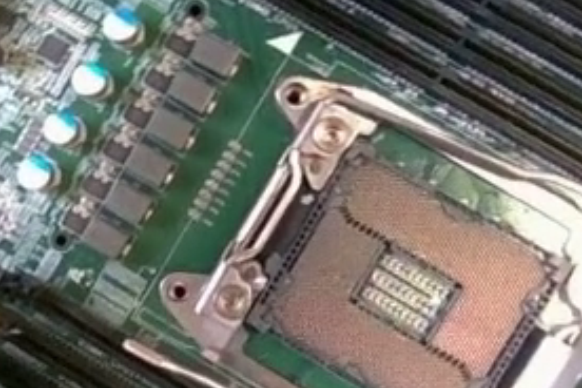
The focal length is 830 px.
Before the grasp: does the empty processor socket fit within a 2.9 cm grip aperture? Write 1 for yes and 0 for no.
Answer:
0
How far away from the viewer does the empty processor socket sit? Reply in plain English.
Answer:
Approximately 20.0 cm.
